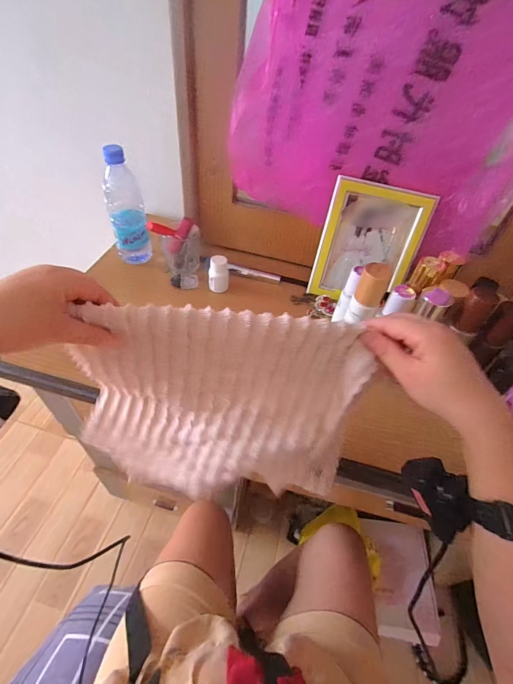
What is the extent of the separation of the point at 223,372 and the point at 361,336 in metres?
0.138

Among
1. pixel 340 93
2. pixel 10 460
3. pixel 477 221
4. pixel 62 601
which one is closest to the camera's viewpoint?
pixel 340 93

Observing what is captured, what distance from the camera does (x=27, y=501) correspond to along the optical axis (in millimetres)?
1048

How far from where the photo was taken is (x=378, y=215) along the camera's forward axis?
59.8cm

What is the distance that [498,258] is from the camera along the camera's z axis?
0.692 meters

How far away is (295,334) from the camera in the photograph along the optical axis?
0.307m

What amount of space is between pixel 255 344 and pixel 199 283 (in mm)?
414

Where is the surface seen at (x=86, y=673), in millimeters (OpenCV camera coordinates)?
(-247, 481, 486)

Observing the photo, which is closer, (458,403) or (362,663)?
(458,403)

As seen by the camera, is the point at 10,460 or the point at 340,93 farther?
the point at 10,460

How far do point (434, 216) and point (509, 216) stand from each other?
12.7 cm

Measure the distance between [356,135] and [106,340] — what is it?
1.652 ft

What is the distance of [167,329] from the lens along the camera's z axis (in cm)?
30.4

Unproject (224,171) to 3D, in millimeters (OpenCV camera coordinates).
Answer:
(-61, -323, 635)

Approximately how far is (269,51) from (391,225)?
32.6 centimetres

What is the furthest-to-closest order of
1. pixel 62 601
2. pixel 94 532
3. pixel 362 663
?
1. pixel 94 532
2. pixel 62 601
3. pixel 362 663

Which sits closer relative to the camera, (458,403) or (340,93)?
(458,403)

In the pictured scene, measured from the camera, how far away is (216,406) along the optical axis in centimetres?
36.2

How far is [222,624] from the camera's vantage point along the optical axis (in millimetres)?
457

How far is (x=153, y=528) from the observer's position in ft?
3.237

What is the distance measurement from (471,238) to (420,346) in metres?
0.414

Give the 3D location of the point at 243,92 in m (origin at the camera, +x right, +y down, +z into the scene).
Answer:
(-0.018, -0.345, 0.464)

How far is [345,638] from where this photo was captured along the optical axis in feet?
1.551
